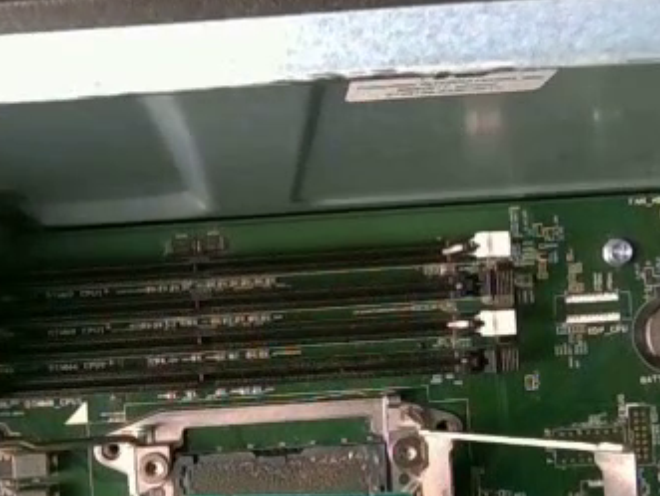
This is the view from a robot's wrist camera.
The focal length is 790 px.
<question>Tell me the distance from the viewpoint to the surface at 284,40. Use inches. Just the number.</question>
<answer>3.0</answer>
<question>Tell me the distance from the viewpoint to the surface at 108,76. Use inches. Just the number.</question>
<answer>3.0</answer>
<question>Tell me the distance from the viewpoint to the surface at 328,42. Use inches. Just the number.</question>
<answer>3.1</answer>
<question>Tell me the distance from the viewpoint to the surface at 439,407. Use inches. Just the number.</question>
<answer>8.8</answer>
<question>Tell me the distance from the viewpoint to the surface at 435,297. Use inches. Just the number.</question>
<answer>8.8</answer>
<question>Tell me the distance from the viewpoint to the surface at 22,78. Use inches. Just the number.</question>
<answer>3.0</answer>
